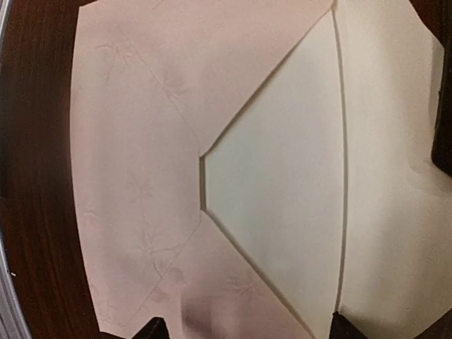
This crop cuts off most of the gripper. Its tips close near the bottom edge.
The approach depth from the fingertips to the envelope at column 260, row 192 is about 0.019 m.
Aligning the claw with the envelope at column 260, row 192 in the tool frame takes 0.004 m to the right and 0.050 m up.
